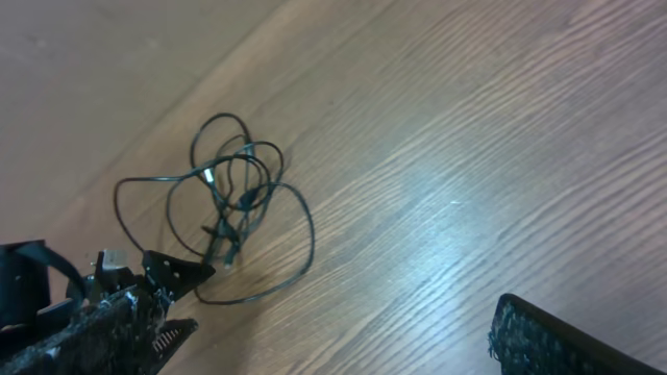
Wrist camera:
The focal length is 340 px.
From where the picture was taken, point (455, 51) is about 45.9 cm away.
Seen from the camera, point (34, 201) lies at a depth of 71.4 cm.
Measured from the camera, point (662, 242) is 32.5 cm away.
